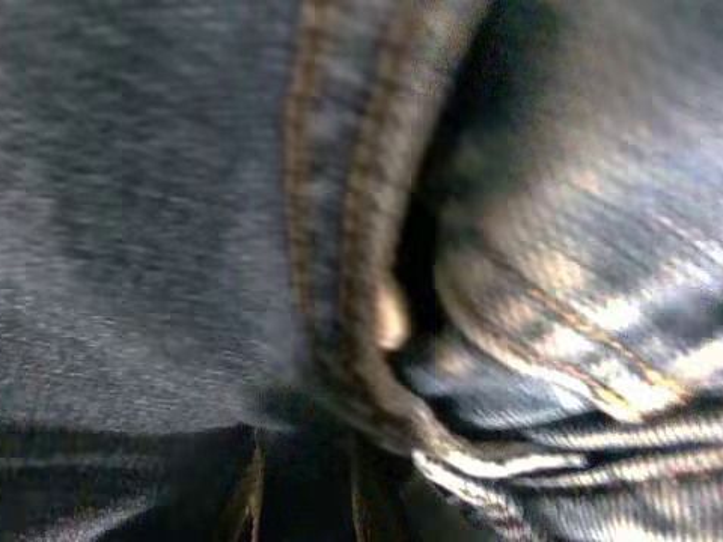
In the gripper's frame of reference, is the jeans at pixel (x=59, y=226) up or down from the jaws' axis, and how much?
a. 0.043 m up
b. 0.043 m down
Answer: a. 0.043 m up
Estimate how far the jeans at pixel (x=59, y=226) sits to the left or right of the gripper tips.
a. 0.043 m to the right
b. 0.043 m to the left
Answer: b. 0.043 m to the left
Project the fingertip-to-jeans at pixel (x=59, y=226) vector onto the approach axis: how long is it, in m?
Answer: 0.008 m
